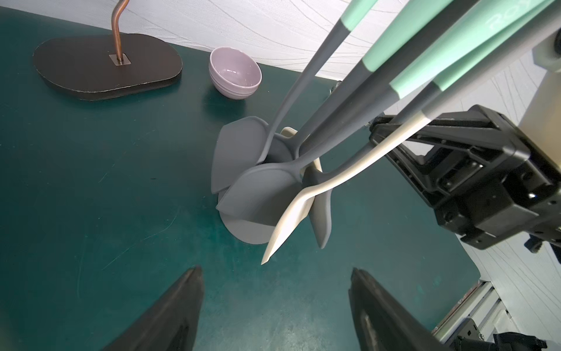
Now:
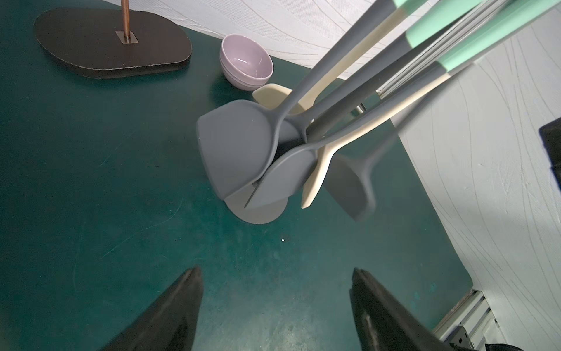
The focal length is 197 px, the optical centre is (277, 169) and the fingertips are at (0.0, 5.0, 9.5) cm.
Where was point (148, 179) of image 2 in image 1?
[145, 191]
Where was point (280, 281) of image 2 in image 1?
[279, 282]
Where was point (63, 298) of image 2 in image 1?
[67, 308]
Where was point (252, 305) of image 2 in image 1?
[251, 307]
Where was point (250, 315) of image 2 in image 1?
[249, 317]
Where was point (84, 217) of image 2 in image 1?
[85, 231]
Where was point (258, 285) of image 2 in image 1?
[256, 287]
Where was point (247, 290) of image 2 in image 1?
[246, 292]
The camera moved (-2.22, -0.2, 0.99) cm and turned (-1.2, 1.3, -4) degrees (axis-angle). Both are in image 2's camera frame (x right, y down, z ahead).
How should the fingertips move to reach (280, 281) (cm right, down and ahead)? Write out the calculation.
In image 1: (279, 282)
Lens distortion: small
Corrected for the turn = (279, 282) rotated by (1.2, -1.3, 4) degrees = (267, 276)
Shift in x = 267 - 280 = -13 px
Pixels from centre = 267 - 277 = -10 px
Depth = (focal length * move right - pixels from centre * move ahead) / shift = (197 * (-2.22) - (-10) * 0.99) / (-13) = (-437.34 - (-9.9)) / (-13) = -427.44 / (-13) = 32.9 cm
Right of the camera ~ 0.6 cm
Down from the camera ~ 17.6 cm
Offset = (right, down, depth) - fingertips = (0.6, 17.6, 32.9) - (0.0, 5.0, 9.5) = (0.6, 12.6, 23.4) cm
Between the fingers? no
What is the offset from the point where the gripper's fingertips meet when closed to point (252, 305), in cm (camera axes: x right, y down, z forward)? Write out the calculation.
In image 1: (251, 307)
Lens distortion: small
Corrected for the turn = (251, 307) rotated by (1.2, -1.3, 4) degrees = (238, 299)
Shift in x = 238 - 252 = -14 px
Pixels from centre = 238 - 277 = -39 px
Depth = (focal length * move right - pixels from centre * move ahead) / shift = (197 * (-2.22) - (-39) * 0.99) / (-14) = (-437.34 - (-38.61)) / (-14) = -398.73 / (-14) = 28.5 cm
Right of the camera ~ -3.5 cm
Down from the camera ~ 18.5 cm
Offset = (right, down, depth) - fingertips = (-3.5, 18.5, 28.5) - (0.0, 5.0, 9.5) = (-3.5, 13.5, 19.0) cm
Between the fingers? no
